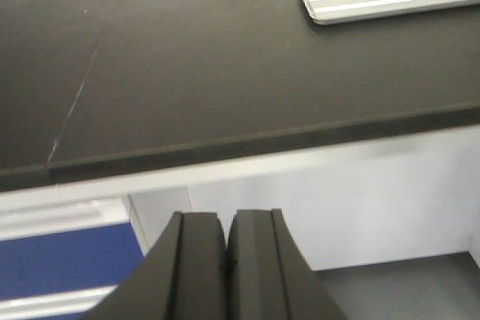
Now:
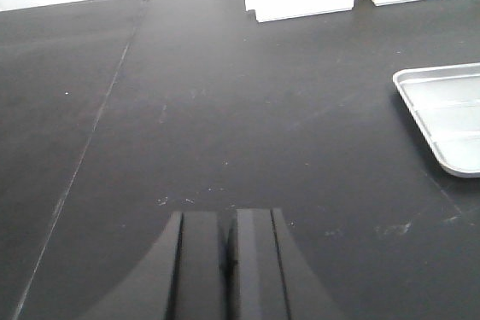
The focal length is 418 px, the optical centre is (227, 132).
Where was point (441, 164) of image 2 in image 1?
[313, 19]
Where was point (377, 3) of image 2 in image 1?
out of view
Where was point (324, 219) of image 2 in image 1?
[245, 47]
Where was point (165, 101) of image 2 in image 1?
[153, 10]
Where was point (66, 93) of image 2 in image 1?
[83, 11]
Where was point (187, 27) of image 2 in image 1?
out of view
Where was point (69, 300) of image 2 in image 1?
[104, 85]
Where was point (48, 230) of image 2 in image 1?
[86, 65]
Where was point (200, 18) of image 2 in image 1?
out of view
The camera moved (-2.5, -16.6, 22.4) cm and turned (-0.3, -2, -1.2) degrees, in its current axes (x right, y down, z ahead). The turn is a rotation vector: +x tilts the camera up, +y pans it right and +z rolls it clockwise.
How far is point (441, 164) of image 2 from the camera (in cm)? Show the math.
Match in image 1: (313, 19)
Lens distortion: small
With the camera's turn undone = (313, 19) rotated by (0.3, 2, 1.2) degrees = (331, 18)
Disparity in y = 18 - 164 = -146 px
Pixels from centre = 18 - 132 = -114 px
Depth = (focal length * move down - pixels from centre * move ahead) / disparity = (418 * (-16.6) - (-114) * 22.4) / (-146) = (-6938.8 - (-2553.6)) / (-146) = -4385.2 / (-146) = 30.0 cm
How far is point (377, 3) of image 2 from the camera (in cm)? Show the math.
Match in image 1: out of view, so can't triangulate
Estimated depth: about 56.3 cm
